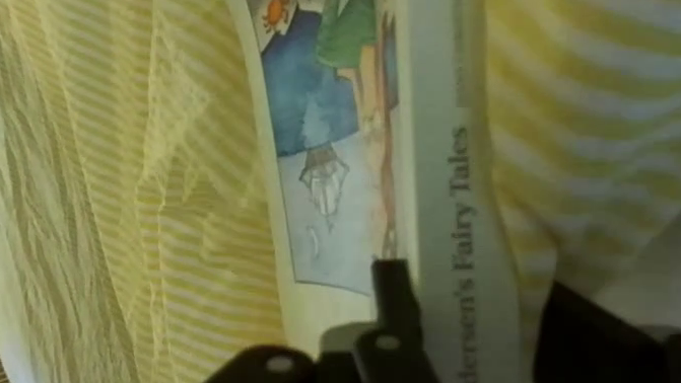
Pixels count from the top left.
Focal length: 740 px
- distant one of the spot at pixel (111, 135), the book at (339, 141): the spot at pixel (111, 135)
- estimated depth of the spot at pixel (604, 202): 14 cm
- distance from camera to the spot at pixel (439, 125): 13 cm
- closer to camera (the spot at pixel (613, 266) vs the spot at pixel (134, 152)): the spot at pixel (613, 266)
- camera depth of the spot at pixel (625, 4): 12 cm
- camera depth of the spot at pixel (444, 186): 13 cm
